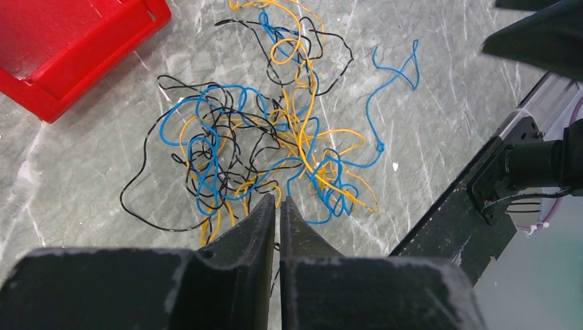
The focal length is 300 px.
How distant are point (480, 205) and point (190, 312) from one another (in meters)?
0.448

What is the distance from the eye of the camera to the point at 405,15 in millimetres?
385

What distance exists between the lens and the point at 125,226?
230 millimetres

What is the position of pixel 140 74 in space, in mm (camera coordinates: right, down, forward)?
(-125, -77, 245)

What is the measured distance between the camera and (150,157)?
24.2 centimetres

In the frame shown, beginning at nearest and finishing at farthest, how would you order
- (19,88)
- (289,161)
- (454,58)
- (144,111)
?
(19,88) < (144,111) < (289,161) < (454,58)

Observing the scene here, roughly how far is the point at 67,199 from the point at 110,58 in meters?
0.108

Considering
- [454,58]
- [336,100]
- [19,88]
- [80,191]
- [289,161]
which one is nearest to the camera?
[19,88]

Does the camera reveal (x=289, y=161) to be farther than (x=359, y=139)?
No

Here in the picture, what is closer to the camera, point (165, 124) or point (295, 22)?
point (165, 124)

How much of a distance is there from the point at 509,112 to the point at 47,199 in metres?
0.586

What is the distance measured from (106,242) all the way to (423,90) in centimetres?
38.6

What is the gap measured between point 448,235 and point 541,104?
324 mm

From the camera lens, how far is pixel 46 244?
0.685 feet

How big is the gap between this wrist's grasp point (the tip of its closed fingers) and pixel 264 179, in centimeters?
13.4

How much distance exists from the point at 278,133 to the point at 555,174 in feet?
1.174

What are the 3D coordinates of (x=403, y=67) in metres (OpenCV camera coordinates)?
(0.142, -0.126, 0.373)

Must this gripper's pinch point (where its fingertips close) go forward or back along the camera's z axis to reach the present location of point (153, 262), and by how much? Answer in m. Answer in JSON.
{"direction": "back", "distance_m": 0.116}

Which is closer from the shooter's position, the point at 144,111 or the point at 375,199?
the point at 144,111

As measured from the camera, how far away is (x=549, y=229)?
0.471m

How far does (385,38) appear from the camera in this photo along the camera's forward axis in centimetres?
36.5

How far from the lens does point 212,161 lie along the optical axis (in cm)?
26.0

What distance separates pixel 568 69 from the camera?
18.2cm

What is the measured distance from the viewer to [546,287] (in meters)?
0.450

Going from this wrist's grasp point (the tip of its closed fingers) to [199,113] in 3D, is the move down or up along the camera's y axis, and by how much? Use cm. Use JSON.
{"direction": "up", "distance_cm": 6.4}

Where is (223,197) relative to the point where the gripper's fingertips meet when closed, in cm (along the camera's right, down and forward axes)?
(-5.3, 1.0, 11.5)

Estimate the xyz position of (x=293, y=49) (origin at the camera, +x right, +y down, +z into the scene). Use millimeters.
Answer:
(3, -123, 309)
